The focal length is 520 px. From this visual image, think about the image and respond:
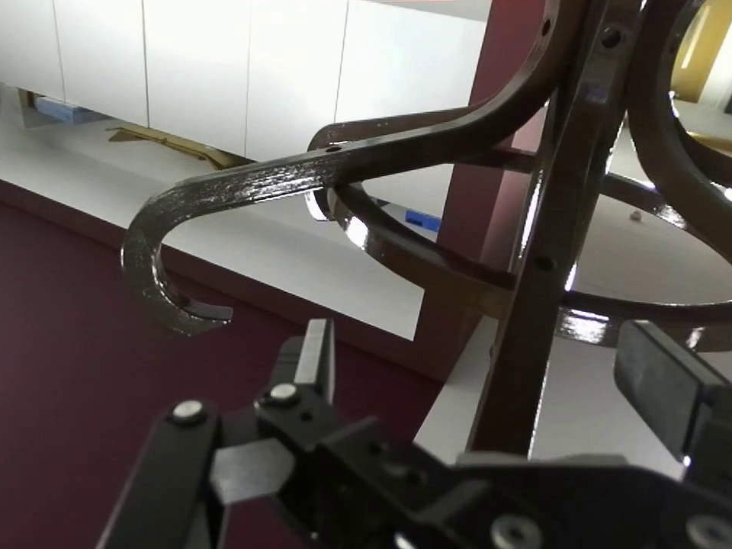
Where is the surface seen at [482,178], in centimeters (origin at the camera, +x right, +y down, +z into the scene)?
(38.0, -31.5, 169.5)

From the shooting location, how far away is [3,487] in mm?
1490

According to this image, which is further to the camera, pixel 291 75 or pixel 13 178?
pixel 13 178

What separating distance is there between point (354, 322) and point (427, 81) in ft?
3.245

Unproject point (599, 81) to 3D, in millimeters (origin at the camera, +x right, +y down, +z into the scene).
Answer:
(117, -97, 259)

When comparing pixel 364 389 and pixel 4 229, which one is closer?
pixel 364 389

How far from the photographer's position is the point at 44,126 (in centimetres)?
318.8

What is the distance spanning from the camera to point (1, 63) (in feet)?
9.733

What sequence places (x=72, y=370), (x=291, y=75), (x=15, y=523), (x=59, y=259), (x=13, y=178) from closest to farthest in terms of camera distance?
(x=15, y=523), (x=72, y=370), (x=291, y=75), (x=59, y=259), (x=13, y=178)

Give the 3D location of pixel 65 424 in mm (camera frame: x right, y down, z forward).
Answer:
(-976, 487, 1709)

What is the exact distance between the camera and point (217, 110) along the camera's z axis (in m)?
2.422

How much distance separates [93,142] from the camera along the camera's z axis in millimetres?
3326

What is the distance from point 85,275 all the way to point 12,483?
3.678 feet

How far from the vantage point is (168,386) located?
1.914m

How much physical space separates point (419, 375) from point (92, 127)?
2717 mm

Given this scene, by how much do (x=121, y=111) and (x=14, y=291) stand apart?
3.420ft

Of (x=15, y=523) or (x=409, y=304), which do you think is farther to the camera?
(x=409, y=304)

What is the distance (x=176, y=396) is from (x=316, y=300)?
676 mm

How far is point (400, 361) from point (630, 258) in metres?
2.290

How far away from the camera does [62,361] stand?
1946 mm

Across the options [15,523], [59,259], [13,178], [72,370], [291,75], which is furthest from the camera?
[13,178]

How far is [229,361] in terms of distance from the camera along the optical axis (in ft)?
6.793

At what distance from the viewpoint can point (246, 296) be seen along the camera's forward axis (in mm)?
2382
